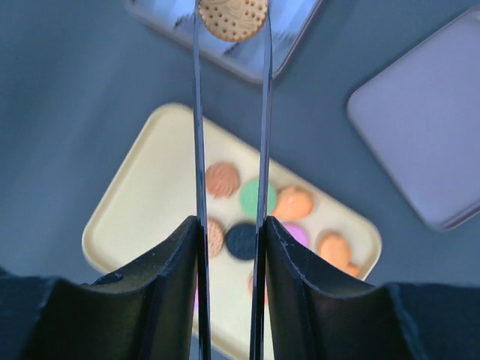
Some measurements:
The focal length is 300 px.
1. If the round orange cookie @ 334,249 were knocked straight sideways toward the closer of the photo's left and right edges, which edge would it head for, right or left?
right
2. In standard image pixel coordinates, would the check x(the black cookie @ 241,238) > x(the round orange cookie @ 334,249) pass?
no
